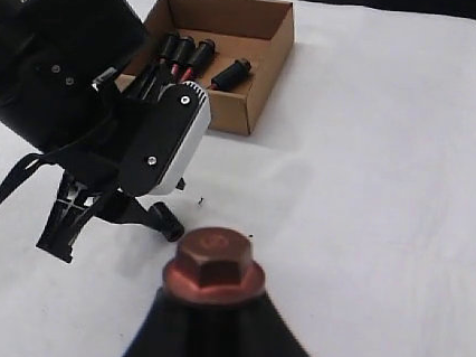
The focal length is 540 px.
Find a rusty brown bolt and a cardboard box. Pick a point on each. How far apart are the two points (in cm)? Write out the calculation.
Rusty brown bolt: pixel (213, 270), depth ~ 9.5 cm
Cardboard box: pixel (248, 28), depth ~ 59.5 cm
Difference in the image plane ~ 16.5 cm
Depth difference = 59.5 - 9.5 = 50.0 cm
Total distance = sqrt(difference in the image plane**2 + depth difference**2) = sqrt(16.5**2 + 50.0**2) = 52.7 cm
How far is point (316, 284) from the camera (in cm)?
41.6
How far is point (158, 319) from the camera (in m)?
0.091
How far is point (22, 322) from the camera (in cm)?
43.5
